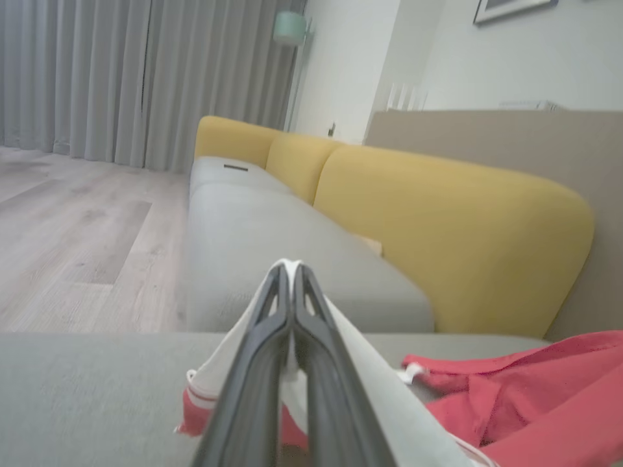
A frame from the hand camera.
<question>Tell me the distance between the surface at (180,312) and the surface at (67,18). In centimetres, please.</question>
<answer>326.0 cm</answer>
<question>Who is nearer to the camera, the surface at (472,178) or the surface at (67,18)?</question>
<answer>The surface at (472,178)</answer>
<question>The surface at (251,183) from the surface at (32,268), distance? In centimetres, please.</question>
<answer>99.1 cm</answer>
<question>Is the surface at (85,89) less than 150 cm away from where the picture was taken? (yes/no)</question>
<answer>No</answer>
<question>Does the surface at (32,268) fall at a range of less than 200 cm from the camera? (yes/no)</question>
<answer>Yes</answer>
<question>Which one is less deep in the scene, the surface at (251,183) or the surface at (491,382)?</question>
<answer>The surface at (491,382)</answer>
